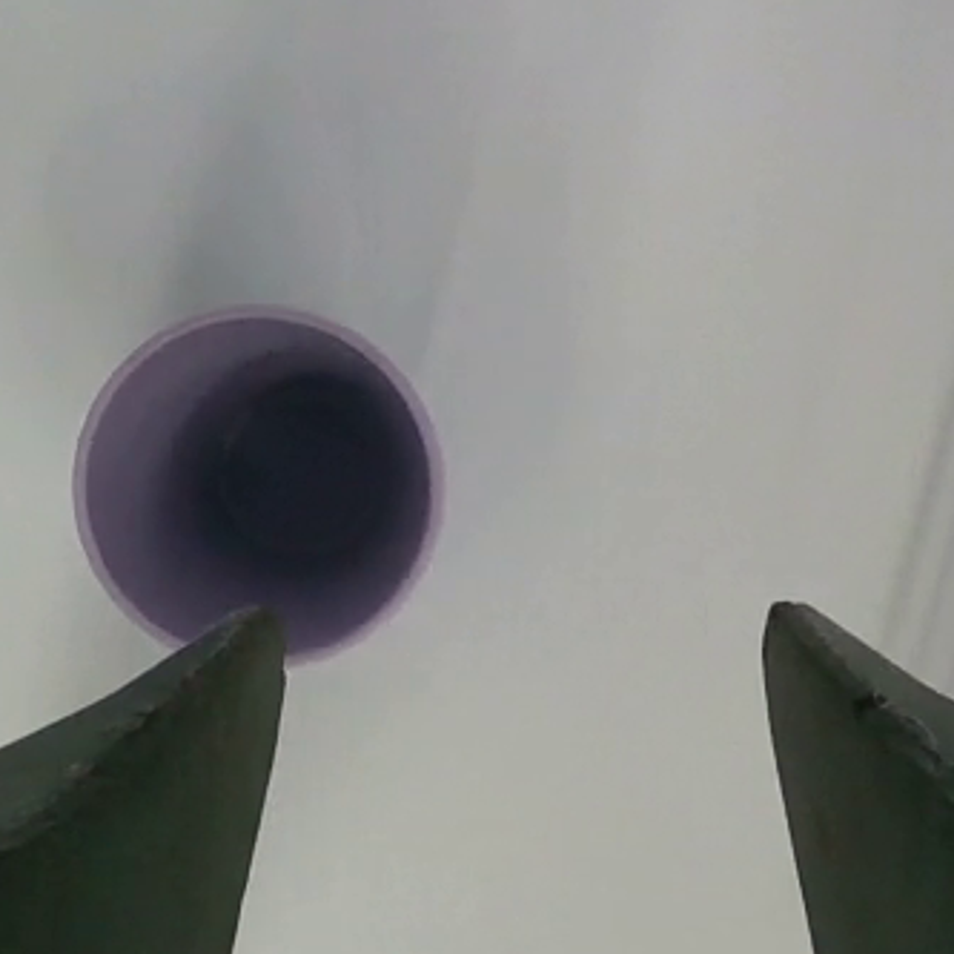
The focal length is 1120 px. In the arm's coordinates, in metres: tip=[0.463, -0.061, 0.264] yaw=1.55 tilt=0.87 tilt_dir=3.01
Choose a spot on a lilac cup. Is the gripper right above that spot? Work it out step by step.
Lilac cup: pixel (259, 465)
Spot straight below the gripper: (439, 535)
Error right in the picture ≈ -0.061 m
Error up in the picture ≈ 0.026 m
Picture right, in the arm's axes = (cos(yaw), sin(yaw)) = (cos(1.55), sin(1.55)) = (0.021, 1.000)
Picture up, in the arm's axes = (-sin(yaw), cos(yaw)) = (-1.000, 0.021)
Move = error right · picture right + error up · picture up = -0.061 · (0.021, 1.000) + 0.026 · (-1.000, 0.021) = (-0.027, -0.060) m
Target = tip + move = (0.463, -0.061) + (-0.027, -0.060) = (0.436, -0.121) m
Distance to move = √((-0.027)² + (-0.060)²) = 0.066 m
Lined up (within 0.02 m)? 0.066 ≥ 0.02, so no
